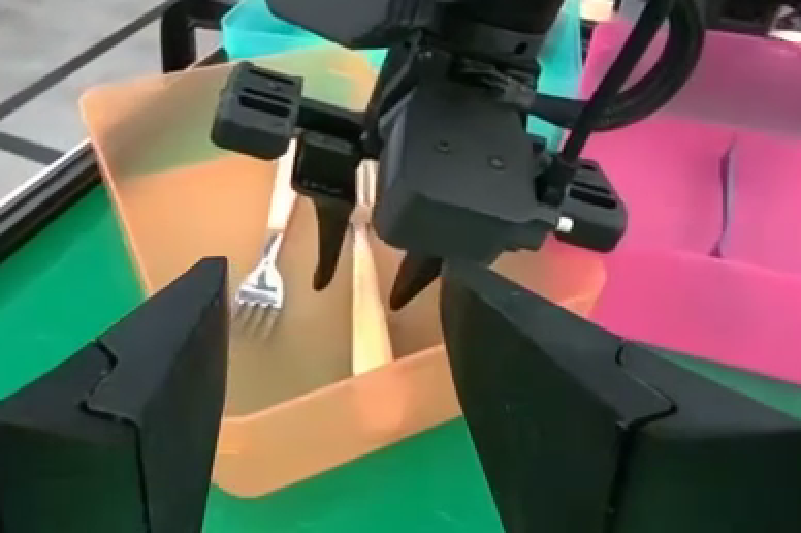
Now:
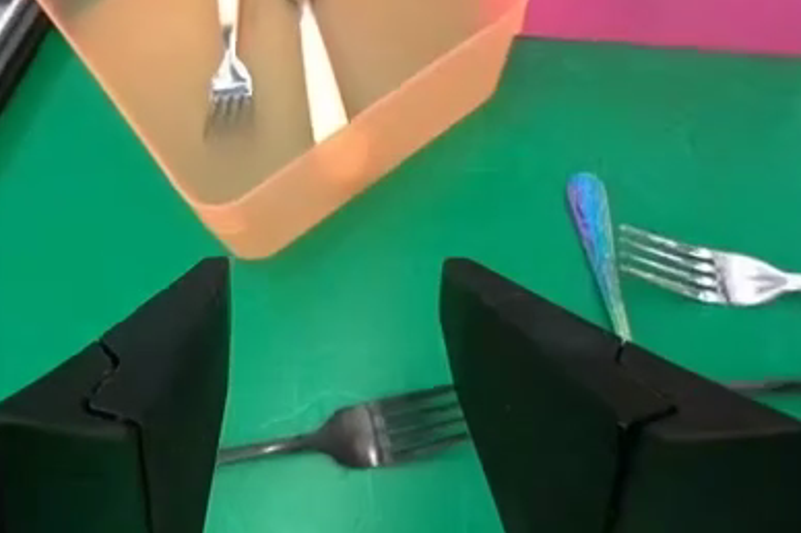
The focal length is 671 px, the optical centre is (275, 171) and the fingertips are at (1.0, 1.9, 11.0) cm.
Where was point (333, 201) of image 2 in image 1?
[353, 449]
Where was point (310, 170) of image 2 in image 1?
[342, 402]
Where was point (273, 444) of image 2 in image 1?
out of view
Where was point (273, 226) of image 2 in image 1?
[277, 459]
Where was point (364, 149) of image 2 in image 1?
[403, 399]
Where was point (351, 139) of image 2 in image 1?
[392, 382]
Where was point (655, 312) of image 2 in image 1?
out of view
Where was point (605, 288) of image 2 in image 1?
out of view
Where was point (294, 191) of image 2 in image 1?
[316, 421]
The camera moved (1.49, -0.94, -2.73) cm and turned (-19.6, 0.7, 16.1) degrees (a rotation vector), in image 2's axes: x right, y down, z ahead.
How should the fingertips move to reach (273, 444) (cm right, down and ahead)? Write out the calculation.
In image 1: out of view, so can't triangulate
Depth by eye ≈ 27.4 cm
Right of the camera = (x − centre x) × depth ÷ focal length = (273 − 275) × 27.4 ÷ 671 = -0.1 cm
Down from the camera = (y − centre y) × depth ÷ focal length = (444 − 171) × 27.4 ÷ 671 = 11.1 cm
Offset = (right, down, depth) − fingertips = (-0.1, 11.1, 27.4) − (1.0, 1.9, 11.0) = (-1.1, 9.2, 16.4) cm
Between the fingers? no
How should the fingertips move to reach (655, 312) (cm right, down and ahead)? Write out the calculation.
In image 1: out of view, so can't triangulate
Depth by eye ≈ 27.6 cm
Right of the camera ≈ 15.8 cm
Down from the camera ≈ 5.9 cm
Offset = (right, down, depth) − fingertips = (15.8, 5.9, 27.6) − (1.0, 1.9, 11.0) = (14.8, 4.0, 16.6) cm
Between the fingers? no
